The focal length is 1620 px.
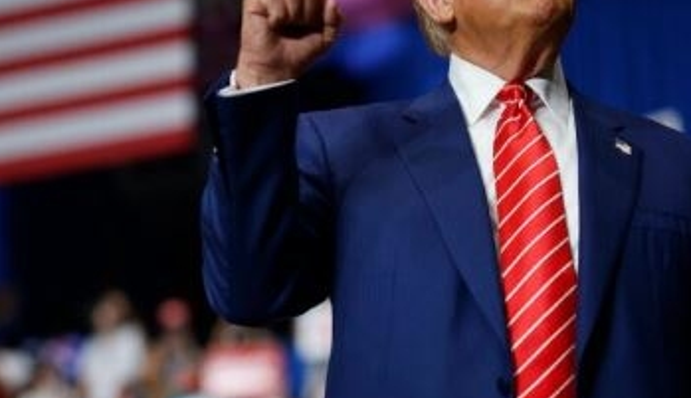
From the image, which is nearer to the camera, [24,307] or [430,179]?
[430,179]

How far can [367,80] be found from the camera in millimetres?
9956

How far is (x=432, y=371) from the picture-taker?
1435 millimetres

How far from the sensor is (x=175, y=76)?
725 centimetres

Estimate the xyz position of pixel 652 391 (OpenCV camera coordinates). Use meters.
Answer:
(0.27, 0.17, 1.45)

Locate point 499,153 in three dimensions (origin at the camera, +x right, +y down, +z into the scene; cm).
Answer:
(15, -4, 154)

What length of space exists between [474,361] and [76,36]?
6301 mm

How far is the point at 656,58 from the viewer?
9348 mm

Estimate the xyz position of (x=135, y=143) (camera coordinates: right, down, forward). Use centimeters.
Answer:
(-93, -25, 717)

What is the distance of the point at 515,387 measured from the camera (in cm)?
142

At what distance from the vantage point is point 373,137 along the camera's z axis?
1.62 meters

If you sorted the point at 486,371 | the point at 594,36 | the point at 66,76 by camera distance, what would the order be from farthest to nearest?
the point at 594,36 → the point at 66,76 → the point at 486,371

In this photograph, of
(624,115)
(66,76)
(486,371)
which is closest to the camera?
(486,371)

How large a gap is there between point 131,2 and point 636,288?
6.15 m

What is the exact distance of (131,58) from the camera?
736cm

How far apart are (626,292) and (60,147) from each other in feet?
20.0

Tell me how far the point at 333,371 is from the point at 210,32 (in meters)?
8.52

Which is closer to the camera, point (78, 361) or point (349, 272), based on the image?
point (349, 272)

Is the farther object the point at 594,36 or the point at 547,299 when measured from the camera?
the point at 594,36

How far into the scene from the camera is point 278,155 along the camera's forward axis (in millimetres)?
1435

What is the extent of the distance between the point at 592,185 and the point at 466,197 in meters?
0.12

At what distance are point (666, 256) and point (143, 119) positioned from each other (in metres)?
5.87

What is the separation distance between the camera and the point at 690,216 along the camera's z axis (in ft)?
5.22
